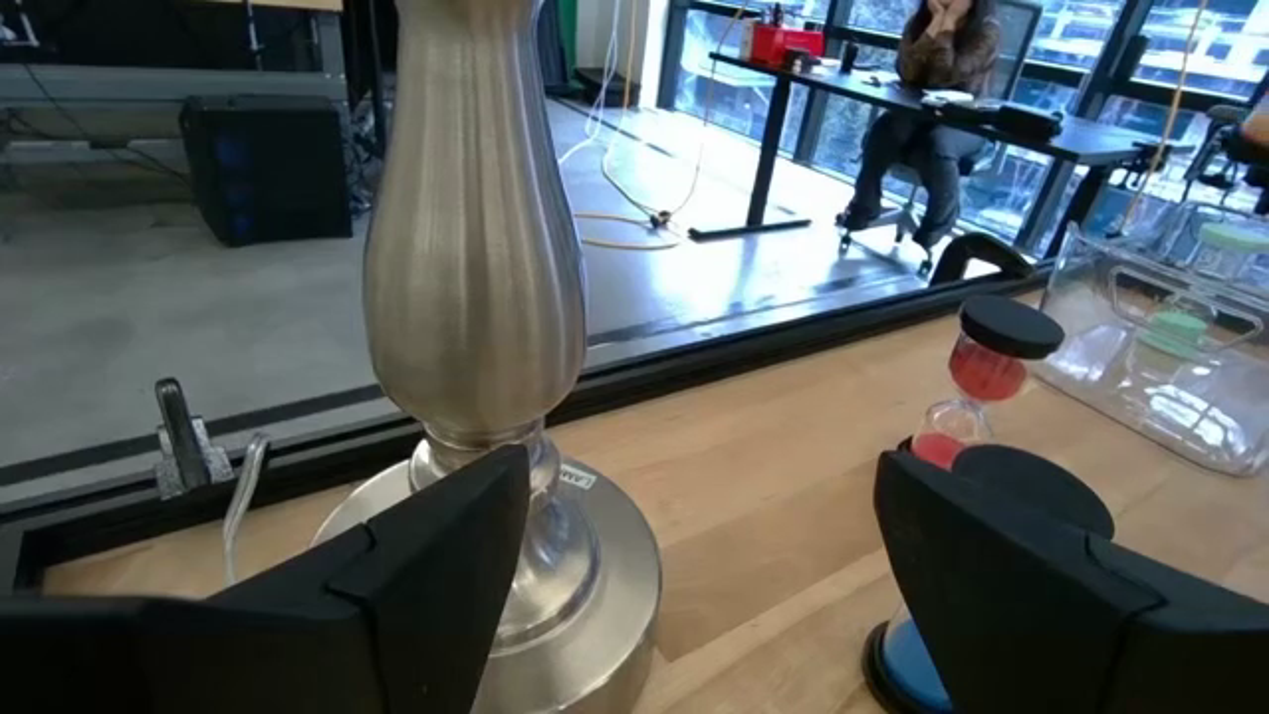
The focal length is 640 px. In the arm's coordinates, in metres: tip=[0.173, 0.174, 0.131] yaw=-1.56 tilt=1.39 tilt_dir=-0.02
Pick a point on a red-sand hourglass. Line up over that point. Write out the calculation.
Red-sand hourglass: at (1012, 336)
Spot straight below the gripper: below the picture
Error right in the picture ~ 0.165 m
Error up in the picture ~ 0.170 m
Picture right, in the arm's axes = (cos(yaw), sin(yaw)) = (cos(-1.56), sin(-1.56)) = (0.011, -1.000)
Picture up, in the arm's axes = (-sin(yaw), cos(yaw)) = (1.000, 0.011)
Move = error right * picture right + error up * picture up = 0.165 * (0.011, -1.000) + 0.170 * (1.000, 0.011) = (0.172, -0.163) m
Target = tip + move = (0.173, 0.174) + (0.172, -0.163) = (0.345, 0.011) m
Distance to move = sqrt(0.172**2 + (-0.163)**2) = 0.237 m
Lined up before moving (within 0.02 m)? 0.237 >= 0.02, so no
